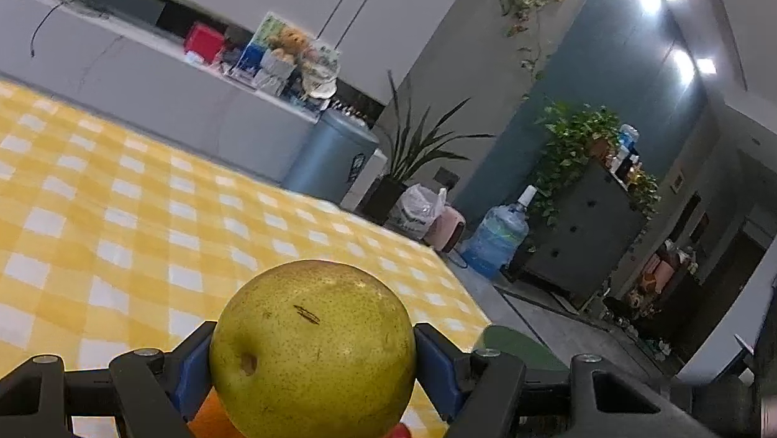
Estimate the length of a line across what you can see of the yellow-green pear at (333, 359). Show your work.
Actual span ≈ 5.7 cm
Edges: (209, 359), (415, 359)
Span in the image = 415 - 209 = 206 px
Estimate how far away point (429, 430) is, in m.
0.363
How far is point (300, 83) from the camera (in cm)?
192.7
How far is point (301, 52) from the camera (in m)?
1.844
